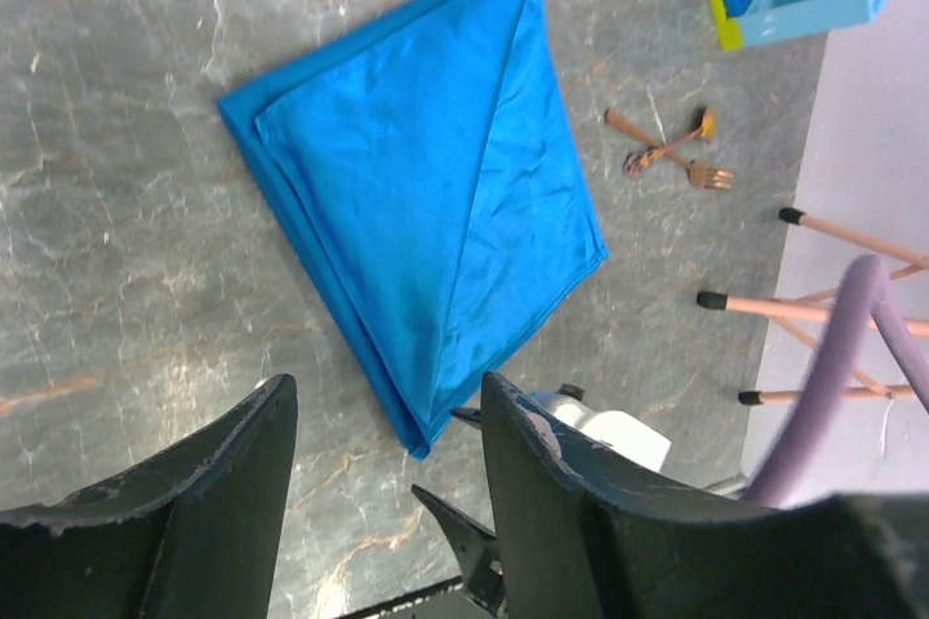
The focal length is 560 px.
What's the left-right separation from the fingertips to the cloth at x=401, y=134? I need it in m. 0.008 metres to the right
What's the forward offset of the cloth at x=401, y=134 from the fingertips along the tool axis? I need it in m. 0.204 metres
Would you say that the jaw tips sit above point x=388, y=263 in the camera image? no
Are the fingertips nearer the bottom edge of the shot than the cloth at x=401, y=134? yes
